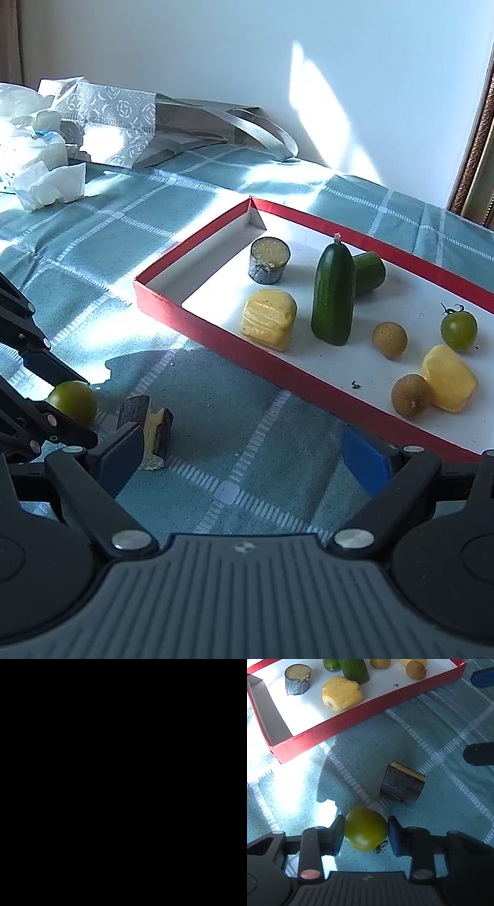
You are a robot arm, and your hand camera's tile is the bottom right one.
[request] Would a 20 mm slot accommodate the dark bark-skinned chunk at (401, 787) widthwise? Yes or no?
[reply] No
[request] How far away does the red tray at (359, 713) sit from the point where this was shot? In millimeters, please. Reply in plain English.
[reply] It's about 201 mm away.
